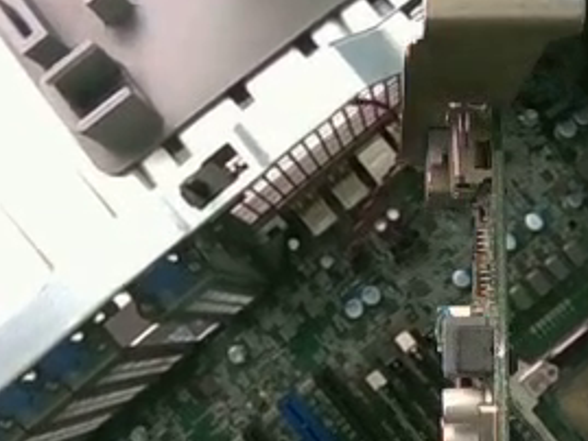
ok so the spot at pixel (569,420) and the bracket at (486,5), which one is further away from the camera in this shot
The spot at pixel (569,420).
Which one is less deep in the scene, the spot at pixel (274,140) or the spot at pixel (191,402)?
The spot at pixel (274,140).
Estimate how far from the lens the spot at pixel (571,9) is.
13.8 centimetres.
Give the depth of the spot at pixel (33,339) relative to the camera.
25.3 centimetres.
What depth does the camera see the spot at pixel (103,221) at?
43.1 centimetres.
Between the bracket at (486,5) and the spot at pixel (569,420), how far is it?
27.1 centimetres.
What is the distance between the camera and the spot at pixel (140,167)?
43.1 centimetres.
